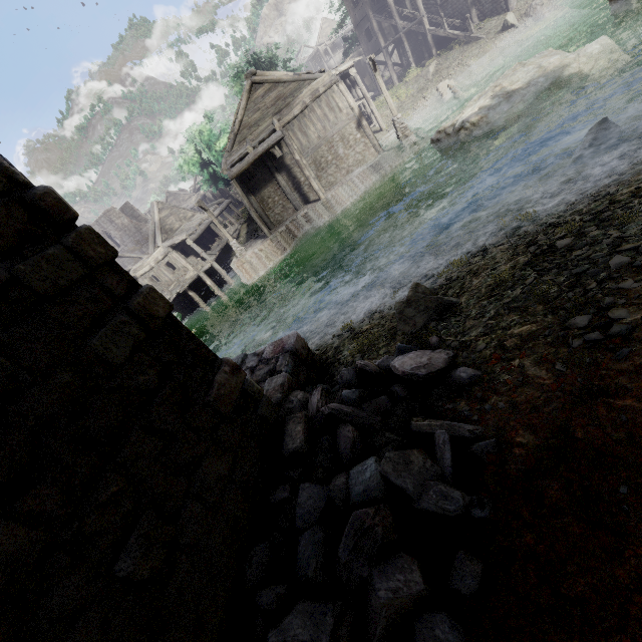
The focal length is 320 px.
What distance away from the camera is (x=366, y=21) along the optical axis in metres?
30.1

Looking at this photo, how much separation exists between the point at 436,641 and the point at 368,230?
15.6 meters

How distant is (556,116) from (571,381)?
14.0 metres

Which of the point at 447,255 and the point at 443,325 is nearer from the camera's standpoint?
the point at 443,325

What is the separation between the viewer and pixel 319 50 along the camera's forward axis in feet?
204

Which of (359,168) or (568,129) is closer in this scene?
(568,129)

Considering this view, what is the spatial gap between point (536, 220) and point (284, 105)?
20430 mm

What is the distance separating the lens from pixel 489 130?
1351cm

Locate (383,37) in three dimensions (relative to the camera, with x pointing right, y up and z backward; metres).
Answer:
(5.91, 26.69, -30.23)

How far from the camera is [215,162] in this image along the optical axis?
4106 centimetres

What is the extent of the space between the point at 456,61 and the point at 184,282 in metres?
28.4

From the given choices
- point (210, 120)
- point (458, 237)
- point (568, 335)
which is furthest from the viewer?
point (210, 120)

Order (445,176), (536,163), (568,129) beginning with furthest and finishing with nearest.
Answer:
1. (445,176)
2. (568,129)
3. (536,163)

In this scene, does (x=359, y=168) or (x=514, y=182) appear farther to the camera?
(x=359, y=168)

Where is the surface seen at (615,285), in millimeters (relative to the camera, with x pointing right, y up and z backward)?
(3594, 435, -3918)

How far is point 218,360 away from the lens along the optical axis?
4.09 meters

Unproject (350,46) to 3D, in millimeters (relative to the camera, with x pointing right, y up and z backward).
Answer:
(3466, 32131, -37594)

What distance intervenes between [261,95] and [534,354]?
23972 millimetres

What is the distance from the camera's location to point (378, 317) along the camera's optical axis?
7.99 m

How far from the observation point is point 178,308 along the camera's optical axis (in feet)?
101

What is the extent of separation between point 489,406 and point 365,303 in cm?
615

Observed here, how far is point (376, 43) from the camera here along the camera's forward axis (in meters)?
30.9

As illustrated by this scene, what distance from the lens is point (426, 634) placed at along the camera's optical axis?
2168 mm
